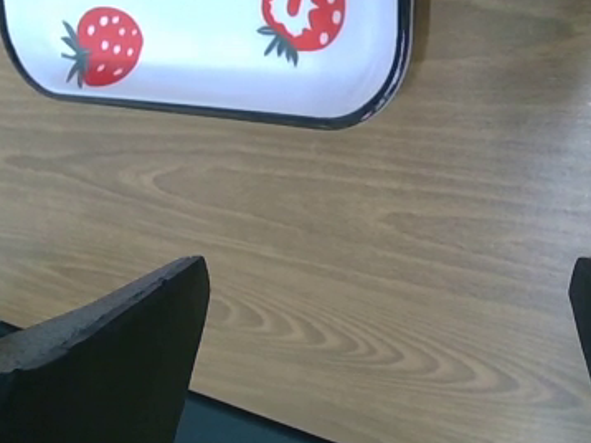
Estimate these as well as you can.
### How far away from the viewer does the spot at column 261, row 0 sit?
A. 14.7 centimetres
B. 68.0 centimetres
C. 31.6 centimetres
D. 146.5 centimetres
C

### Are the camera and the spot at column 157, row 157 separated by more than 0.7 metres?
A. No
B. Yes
A

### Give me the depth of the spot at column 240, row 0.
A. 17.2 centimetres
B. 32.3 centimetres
B

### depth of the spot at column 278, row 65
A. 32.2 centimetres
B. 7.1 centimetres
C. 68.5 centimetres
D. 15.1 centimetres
A

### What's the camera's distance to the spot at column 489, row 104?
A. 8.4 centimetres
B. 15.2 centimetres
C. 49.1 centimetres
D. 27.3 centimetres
D

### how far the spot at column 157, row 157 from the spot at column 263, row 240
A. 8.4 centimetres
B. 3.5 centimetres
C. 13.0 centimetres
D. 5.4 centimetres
A

